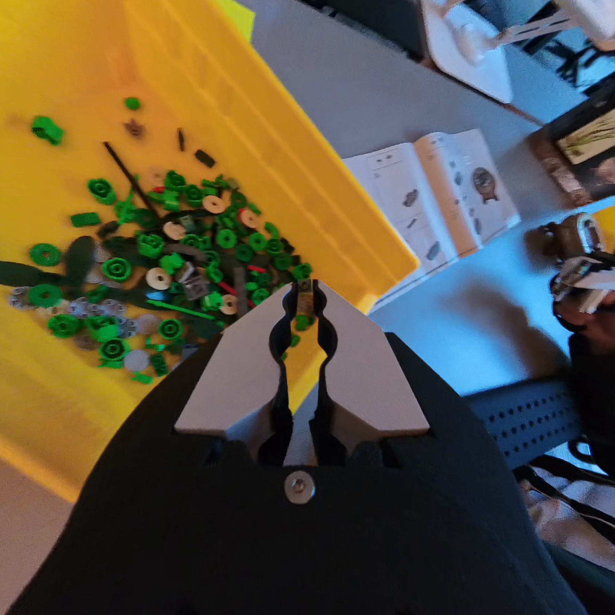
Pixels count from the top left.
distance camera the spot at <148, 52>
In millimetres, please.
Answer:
~193 mm
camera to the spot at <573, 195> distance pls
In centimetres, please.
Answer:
~55.9 cm
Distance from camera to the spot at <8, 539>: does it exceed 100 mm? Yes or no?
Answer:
yes
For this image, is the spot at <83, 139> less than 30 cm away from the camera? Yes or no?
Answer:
yes
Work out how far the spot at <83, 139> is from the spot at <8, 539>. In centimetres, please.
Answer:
~27.0 cm
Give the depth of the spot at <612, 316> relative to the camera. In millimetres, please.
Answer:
~356 mm
